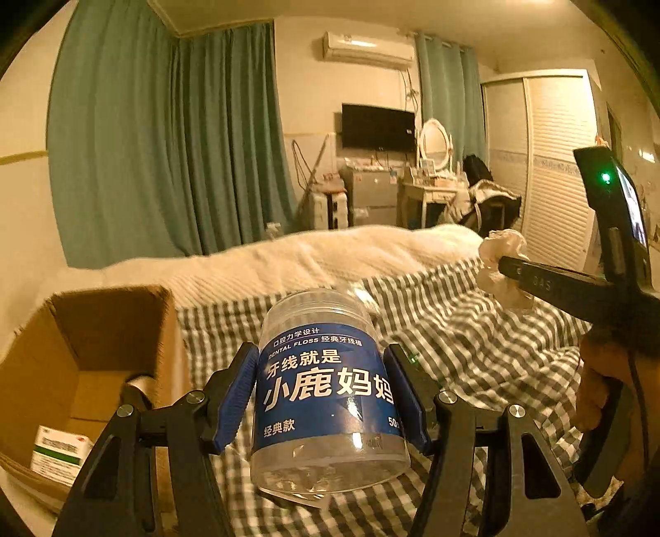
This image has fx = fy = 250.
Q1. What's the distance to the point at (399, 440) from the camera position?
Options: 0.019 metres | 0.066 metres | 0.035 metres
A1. 0.066 metres

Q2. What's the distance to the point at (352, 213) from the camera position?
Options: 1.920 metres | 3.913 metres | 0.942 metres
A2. 1.920 metres

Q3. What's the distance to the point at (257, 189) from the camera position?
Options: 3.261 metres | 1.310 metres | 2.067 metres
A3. 2.067 metres

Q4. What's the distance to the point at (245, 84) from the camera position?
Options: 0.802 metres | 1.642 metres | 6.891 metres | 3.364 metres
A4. 1.642 metres

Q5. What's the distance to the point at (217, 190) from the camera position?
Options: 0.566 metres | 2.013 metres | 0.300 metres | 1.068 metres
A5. 2.013 metres

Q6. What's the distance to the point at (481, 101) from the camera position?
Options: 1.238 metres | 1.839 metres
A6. 1.839 metres

